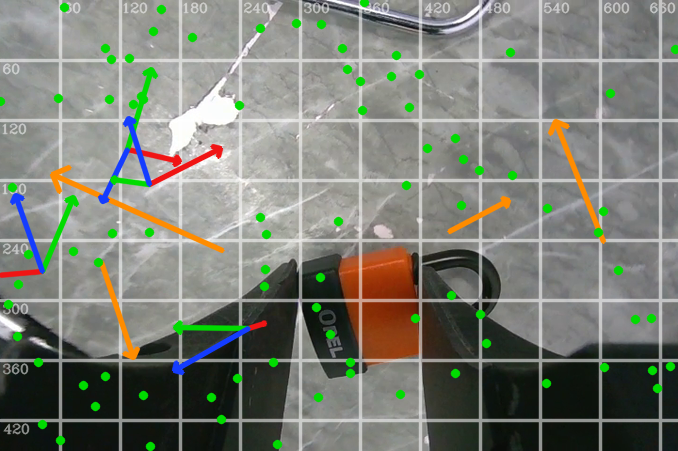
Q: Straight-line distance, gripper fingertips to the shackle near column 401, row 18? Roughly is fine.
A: 93mm
